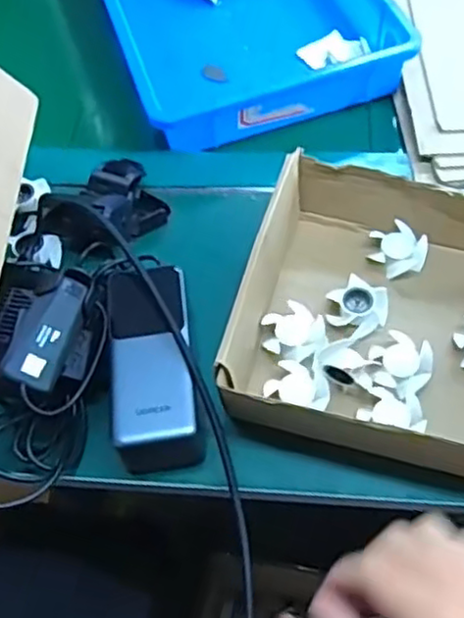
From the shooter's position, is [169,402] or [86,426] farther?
[86,426]

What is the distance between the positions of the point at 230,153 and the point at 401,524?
363 millimetres

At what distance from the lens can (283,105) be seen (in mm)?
580

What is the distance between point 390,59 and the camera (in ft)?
1.899

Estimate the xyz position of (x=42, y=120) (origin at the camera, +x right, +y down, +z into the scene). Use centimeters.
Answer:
(-39.1, -39.2, 141.1)

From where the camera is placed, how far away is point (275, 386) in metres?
0.453

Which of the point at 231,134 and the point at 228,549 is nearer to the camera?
the point at 231,134

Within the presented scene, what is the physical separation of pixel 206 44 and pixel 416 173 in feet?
0.867

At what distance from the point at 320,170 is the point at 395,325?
0.430 feet

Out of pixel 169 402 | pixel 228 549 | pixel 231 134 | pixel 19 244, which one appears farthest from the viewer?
pixel 228 549

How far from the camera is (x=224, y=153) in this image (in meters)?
0.603

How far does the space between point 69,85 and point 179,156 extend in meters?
0.908

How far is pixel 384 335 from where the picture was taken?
0.468 meters

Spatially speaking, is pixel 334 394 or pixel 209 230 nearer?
pixel 334 394

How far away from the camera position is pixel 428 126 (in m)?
0.569

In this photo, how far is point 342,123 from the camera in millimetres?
611

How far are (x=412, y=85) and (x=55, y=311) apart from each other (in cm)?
38.3

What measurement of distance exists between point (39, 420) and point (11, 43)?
1.072m

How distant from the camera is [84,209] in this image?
1.610 feet

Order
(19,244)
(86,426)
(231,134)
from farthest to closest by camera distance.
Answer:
(231,134)
(19,244)
(86,426)

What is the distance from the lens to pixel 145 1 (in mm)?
711

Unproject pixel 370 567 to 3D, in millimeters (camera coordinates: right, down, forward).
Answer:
(71, 132, 341)

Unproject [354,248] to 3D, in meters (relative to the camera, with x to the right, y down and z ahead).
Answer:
(0.097, -0.048, 0.525)
